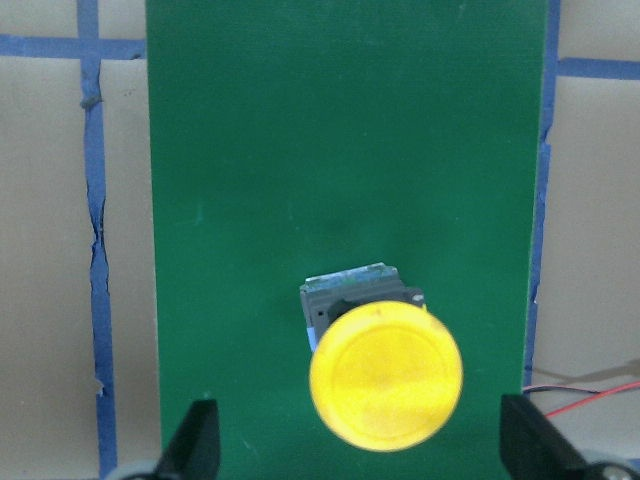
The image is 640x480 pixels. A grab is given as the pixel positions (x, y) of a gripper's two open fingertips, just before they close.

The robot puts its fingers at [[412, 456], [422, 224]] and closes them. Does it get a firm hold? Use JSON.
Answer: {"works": true}

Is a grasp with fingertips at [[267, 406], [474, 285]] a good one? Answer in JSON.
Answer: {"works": true}

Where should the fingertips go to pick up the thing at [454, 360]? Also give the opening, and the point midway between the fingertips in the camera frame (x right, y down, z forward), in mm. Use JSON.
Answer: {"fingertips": [[282, 391], [456, 299]], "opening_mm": 67, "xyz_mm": [16, 36, 158]}

